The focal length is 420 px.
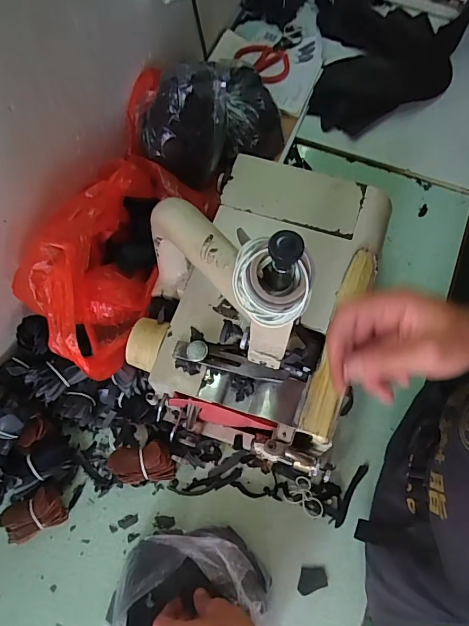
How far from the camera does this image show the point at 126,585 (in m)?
0.430

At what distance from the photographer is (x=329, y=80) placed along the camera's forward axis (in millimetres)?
866

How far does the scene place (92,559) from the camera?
1.669 ft

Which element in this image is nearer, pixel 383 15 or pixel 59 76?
pixel 59 76

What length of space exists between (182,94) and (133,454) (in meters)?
0.469

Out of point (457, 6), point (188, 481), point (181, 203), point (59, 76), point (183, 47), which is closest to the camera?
point (181, 203)

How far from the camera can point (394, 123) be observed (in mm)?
847

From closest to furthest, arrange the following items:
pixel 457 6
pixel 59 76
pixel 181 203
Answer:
pixel 181 203 → pixel 59 76 → pixel 457 6

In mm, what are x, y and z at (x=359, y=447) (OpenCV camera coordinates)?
(175, 190, 560)

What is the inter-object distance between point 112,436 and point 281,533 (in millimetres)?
269

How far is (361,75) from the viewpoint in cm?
87.2

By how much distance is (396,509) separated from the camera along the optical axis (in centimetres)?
42.4

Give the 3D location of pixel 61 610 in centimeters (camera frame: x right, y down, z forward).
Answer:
(-21.7, 37.3, 48.5)

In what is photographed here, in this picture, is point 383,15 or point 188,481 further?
point 383,15

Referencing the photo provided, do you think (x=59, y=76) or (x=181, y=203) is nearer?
(x=181, y=203)

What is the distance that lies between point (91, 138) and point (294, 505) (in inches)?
21.61

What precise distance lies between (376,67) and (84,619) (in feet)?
3.492

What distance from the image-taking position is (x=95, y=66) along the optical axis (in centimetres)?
54.7

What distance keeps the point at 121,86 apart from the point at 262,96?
0.249 meters

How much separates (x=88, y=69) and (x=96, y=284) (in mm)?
245

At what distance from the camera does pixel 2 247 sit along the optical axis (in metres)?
0.502

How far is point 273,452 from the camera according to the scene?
0.446 metres

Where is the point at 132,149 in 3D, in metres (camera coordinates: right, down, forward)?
(-0.146, -0.229, 0.644)
